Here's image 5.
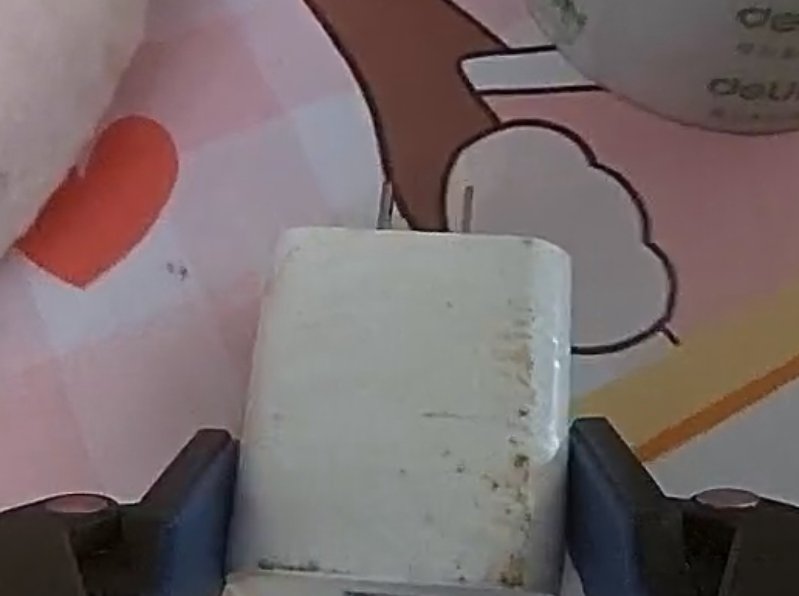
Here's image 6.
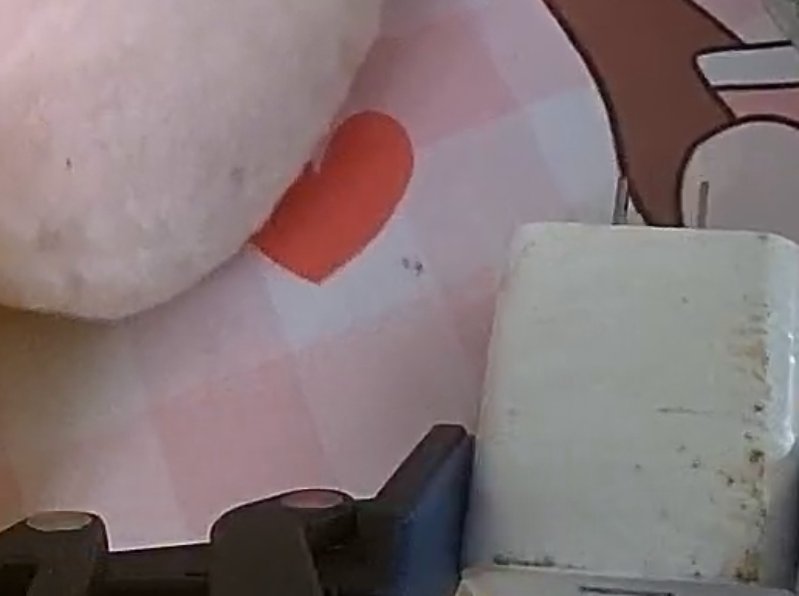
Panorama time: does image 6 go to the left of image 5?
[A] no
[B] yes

B

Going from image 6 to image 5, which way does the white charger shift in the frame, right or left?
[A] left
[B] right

A

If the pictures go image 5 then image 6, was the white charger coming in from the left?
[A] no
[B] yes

B

